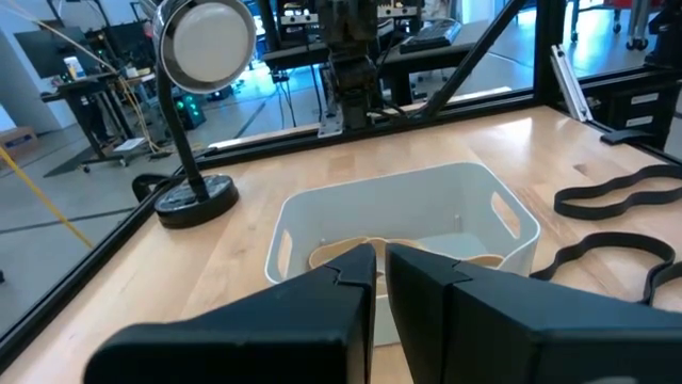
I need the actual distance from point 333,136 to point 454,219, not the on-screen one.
14.7 inches
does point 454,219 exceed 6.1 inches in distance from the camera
Yep
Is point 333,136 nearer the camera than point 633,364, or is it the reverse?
Point 633,364
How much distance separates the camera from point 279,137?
29.6 inches
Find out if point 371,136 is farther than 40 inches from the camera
Nope
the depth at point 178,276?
16.0 inches
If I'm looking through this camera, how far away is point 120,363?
1.4 inches
